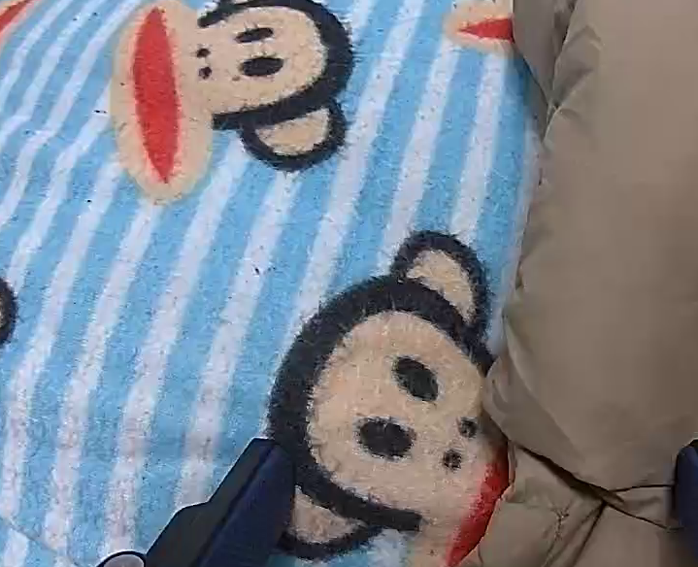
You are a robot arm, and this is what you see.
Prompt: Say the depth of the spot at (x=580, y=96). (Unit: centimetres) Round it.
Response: 11

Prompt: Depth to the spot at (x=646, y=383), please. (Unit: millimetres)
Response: 96

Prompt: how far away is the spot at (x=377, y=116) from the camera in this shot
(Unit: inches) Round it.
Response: 6

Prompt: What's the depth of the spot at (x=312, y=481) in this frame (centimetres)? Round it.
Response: 12

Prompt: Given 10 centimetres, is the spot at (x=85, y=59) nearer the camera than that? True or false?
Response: false

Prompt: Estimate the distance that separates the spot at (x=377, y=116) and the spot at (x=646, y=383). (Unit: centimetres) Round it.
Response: 10

